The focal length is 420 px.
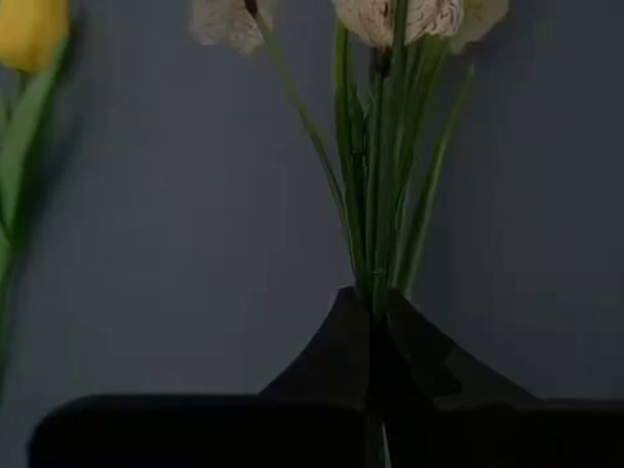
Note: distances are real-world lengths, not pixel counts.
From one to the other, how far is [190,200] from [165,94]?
55 millimetres

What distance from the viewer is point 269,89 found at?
0.167 m

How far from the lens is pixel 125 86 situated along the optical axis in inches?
8.00

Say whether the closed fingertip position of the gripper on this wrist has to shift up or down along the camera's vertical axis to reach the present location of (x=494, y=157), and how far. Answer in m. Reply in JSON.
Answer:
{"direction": "up", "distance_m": 0.042}

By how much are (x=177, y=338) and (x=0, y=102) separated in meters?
0.188

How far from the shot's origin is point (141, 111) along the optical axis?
0.195 metres

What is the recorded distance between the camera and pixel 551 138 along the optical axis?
4.74 inches

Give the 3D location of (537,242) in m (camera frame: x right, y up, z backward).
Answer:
(0.064, -0.002, -0.117)

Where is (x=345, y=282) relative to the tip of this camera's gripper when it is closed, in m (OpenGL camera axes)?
(-0.005, 0.003, -0.030)

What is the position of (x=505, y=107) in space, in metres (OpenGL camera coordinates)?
(0.060, 0.039, -0.128)

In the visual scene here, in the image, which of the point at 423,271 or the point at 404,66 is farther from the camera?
the point at 423,271

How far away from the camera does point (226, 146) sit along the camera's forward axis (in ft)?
0.559

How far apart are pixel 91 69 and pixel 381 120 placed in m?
0.178

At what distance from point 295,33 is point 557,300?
0.439 ft

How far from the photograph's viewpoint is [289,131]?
0.159 metres

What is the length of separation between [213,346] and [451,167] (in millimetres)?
103

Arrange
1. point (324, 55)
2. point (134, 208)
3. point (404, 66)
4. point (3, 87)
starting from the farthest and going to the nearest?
point (3, 87)
point (134, 208)
point (324, 55)
point (404, 66)

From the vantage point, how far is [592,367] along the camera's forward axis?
0.106 meters

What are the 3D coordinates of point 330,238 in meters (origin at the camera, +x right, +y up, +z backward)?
(0.007, -0.002, -0.144)

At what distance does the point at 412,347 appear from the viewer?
7.2 cm

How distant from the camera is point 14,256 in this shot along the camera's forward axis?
21.0cm

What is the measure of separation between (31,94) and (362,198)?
0.591 ft

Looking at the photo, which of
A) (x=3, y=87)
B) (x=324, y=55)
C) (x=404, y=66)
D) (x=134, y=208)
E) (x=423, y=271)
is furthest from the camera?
(x=3, y=87)

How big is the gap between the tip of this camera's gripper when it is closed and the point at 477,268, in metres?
0.037

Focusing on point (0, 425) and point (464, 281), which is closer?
point (464, 281)

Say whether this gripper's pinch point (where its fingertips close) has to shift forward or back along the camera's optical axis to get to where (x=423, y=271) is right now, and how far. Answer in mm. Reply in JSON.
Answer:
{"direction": "forward", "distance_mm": 21}

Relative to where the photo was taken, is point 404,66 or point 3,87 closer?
point 404,66
